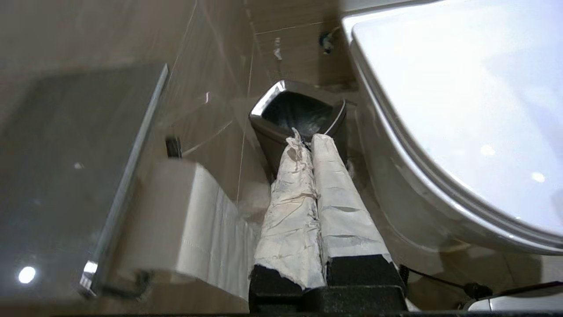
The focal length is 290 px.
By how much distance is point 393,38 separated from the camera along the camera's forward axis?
1.829 ft

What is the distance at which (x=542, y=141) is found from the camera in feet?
1.26

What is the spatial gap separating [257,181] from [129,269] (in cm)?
59.5

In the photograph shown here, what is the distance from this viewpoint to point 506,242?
1.230 ft

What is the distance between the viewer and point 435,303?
693 millimetres

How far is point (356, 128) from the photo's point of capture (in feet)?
3.42

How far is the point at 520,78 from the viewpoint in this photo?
444 millimetres

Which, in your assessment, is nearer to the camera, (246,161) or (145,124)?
(145,124)

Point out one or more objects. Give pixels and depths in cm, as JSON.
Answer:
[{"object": "dark bin", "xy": [299, 112], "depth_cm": 82.0}, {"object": "toilet lid", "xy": [461, 110], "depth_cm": 43.2}]

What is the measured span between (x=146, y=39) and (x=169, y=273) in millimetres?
288

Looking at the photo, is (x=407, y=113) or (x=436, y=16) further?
(x=436, y=16)

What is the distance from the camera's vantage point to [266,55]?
107.4cm

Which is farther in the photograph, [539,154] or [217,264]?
[539,154]

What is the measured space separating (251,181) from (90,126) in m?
0.59

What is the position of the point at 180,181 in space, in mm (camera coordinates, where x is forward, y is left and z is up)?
(265, 94, -17)

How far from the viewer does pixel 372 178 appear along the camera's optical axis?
2.990ft

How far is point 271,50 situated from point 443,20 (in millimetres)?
626

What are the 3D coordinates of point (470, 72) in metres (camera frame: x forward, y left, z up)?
(0.469, -0.310, 0.148)
